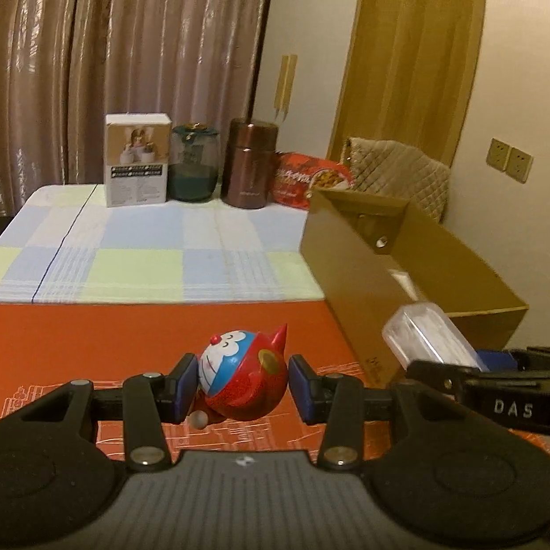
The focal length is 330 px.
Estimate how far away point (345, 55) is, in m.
0.698
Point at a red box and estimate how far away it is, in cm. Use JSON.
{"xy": [147, 336], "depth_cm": 39.1}
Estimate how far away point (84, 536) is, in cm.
3.6
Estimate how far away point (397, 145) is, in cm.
82.1
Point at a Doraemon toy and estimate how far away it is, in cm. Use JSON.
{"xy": [242, 380], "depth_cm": 13.3}
